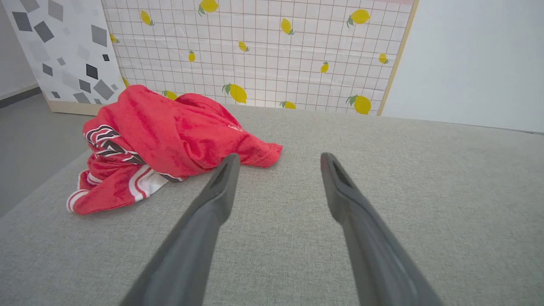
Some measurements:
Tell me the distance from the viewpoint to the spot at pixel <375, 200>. 24.6 cm
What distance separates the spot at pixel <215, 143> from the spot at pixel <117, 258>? 14.5 cm
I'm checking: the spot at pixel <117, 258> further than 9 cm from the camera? yes
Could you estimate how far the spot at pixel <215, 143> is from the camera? 24.5 cm
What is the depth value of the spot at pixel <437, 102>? 111.5 cm
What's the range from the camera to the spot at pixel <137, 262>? 18.2 cm
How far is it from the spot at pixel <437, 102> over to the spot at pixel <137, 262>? 143.1 cm
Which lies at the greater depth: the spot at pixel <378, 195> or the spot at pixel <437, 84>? the spot at pixel <437, 84>
